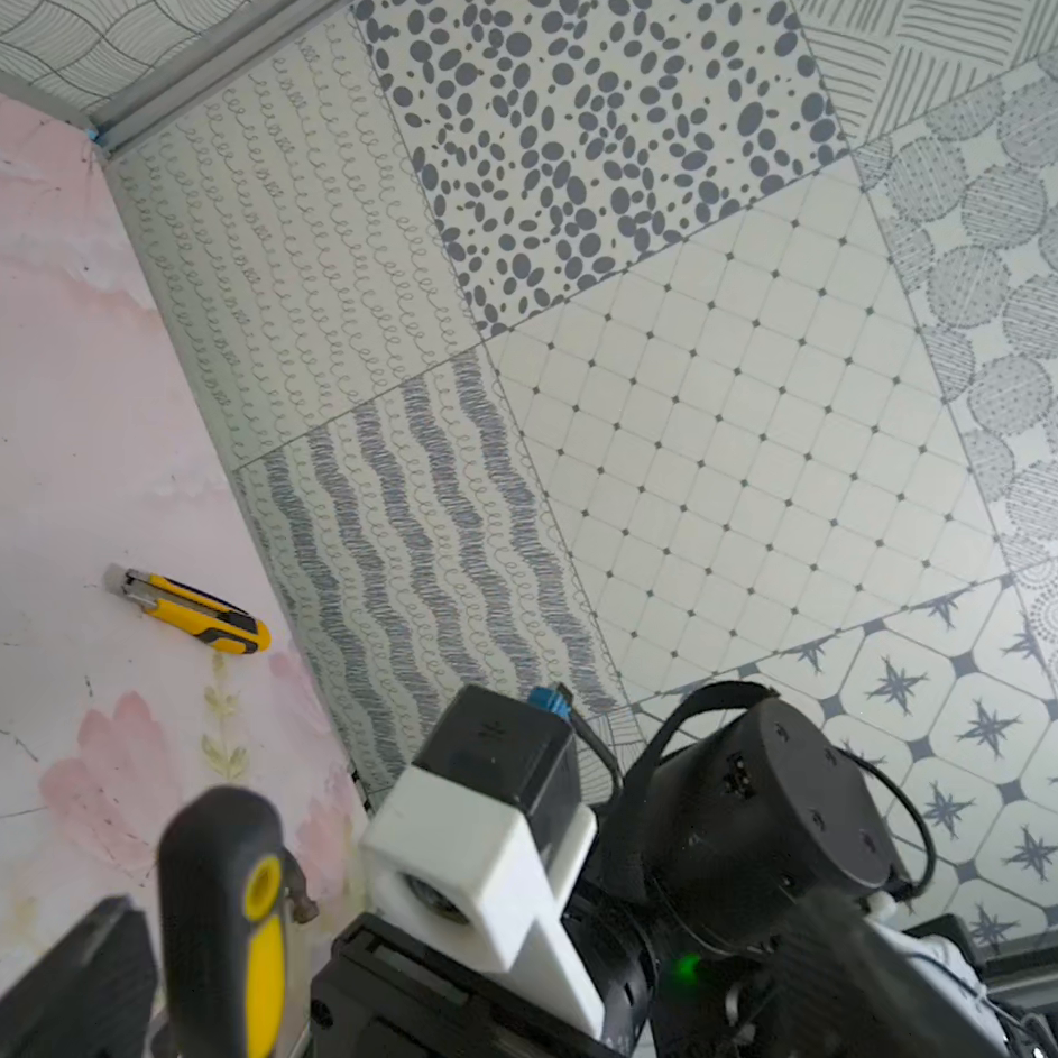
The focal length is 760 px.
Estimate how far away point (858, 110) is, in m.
0.613
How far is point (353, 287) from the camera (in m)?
0.740
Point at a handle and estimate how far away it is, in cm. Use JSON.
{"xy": [228, 975], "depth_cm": 10.4}
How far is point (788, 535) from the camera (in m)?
0.671
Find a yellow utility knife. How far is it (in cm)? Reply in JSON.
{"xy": [198, 614], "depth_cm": 57.5}
